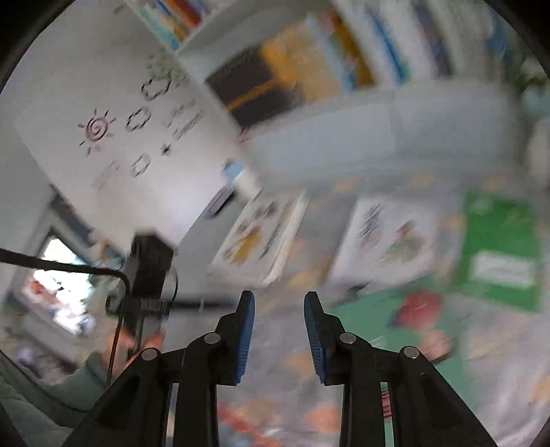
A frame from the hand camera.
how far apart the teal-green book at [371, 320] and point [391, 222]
18.3 centimetres

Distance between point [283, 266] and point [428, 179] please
36.4 centimetres

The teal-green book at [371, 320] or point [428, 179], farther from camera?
point [428, 179]

